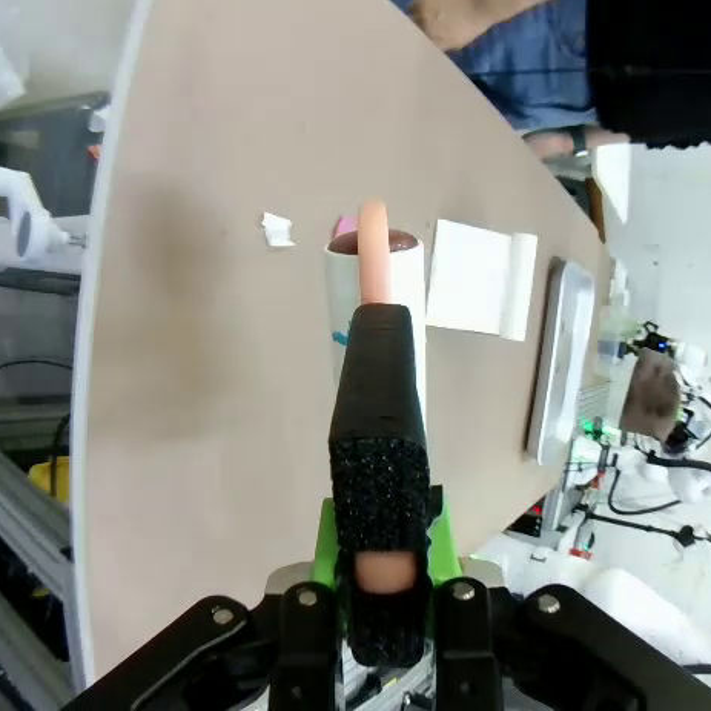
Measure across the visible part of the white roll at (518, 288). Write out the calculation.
Physical size ≈ 10.8 cm
Edge pixels: (512, 340), (525, 233)
Size in pixels = √((525 - 512)² + (340 - 233)²) = 108 px
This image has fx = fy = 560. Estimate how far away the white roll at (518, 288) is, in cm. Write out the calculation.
Depth = focal length · physical size / size in pixels = 560 · 10.8 / 108 = 56.0 cm
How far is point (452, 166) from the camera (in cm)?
53.2
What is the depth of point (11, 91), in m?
0.653
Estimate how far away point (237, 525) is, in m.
0.358
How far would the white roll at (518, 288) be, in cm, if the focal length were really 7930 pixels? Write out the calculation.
Depth = focal length · physical size / size in pixels = 7930 · 10.8 / 108 = 793.0 cm
